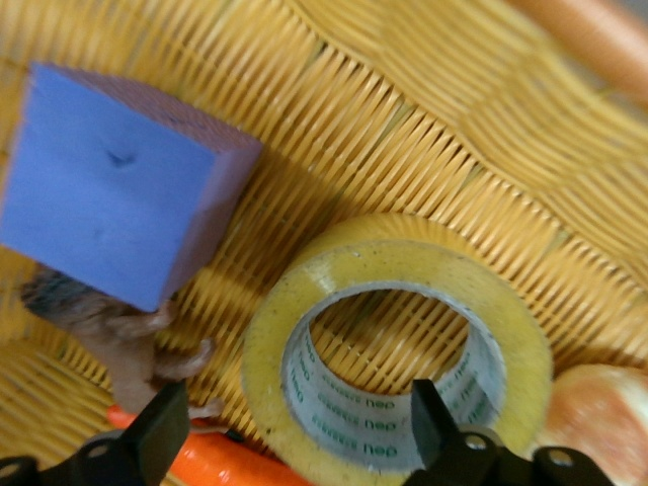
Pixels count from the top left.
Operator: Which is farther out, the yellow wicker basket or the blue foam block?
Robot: yellow wicker basket
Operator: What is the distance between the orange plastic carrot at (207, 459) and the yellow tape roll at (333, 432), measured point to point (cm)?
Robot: 7.3
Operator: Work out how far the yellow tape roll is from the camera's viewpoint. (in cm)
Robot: 16.4
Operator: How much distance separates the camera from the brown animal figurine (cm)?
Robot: 17.3
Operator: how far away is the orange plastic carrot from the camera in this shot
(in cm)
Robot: 19.3
